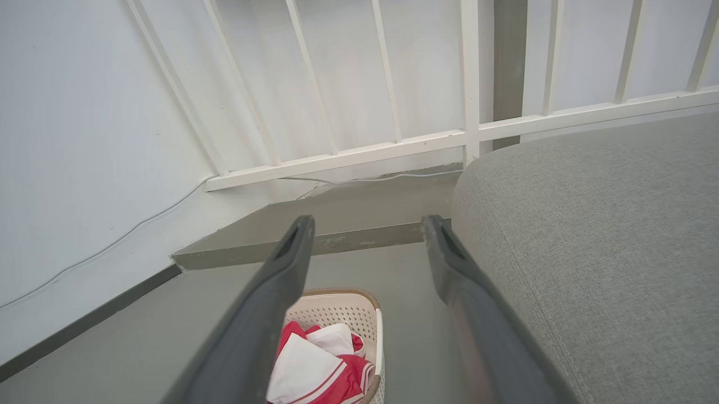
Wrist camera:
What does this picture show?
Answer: It shows a gripper's two dark fingers pointing toward a light basket of red and white cloth on a grey floor, next to a grey upholstered piece and below a white railing.
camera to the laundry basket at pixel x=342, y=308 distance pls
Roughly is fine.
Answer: 0.56 m
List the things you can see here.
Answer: There are two gripper fingers, a basket with red and white cloth, a grey fabric-covered piece of furniture, a white railing, a thin cable, white walls and a grey floor.
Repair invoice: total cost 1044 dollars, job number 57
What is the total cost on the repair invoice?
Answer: The total cost is 1044 dollars.
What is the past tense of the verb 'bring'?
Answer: The past tense of 'bring' is 'brought'.
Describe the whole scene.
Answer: The view is of the corner of a room with white walls, a grey floor and a grey step or ledge below a white barred railing. A pale basket with red and white fabric in it sits on the floor, and a large grey fabric-covered piece fills the right side. Two dark gripper fingers reach in from the bottom, and a thin cable runs along the wall on the left.
